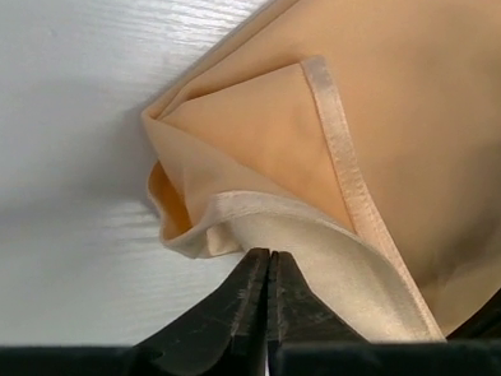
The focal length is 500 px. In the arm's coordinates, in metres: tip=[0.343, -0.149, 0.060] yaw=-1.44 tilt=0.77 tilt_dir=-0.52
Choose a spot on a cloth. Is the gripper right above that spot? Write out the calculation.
Cloth: at (377, 133)
Where the gripper would land: (253, 247)
Offset right in the image ≈ 0.080 m
Offset up in the image ≈ 0.025 m
Image right, in the arm's axes = (cos(yaw), sin(yaw)) = (cos(-1.44), sin(-1.44)) = (0.130, -0.991)
Image up, in the arm's axes = (-sin(yaw), cos(yaw)) = (0.991, 0.130)
Move = offset right × image right + offset up × image up = 0.080 × (0.130, -0.991) + 0.025 × (0.991, 0.130) = (0.035, -0.076) m
New position = tip + move = (0.343, -0.149) + (0.035, -0.076) = (0.378, -0.225) m
Distance to move = √(0.035² + (-0.076)²) = 0.084 m
Lined up (within 0.02 m)? 0.084 ≥ 0.02, so no
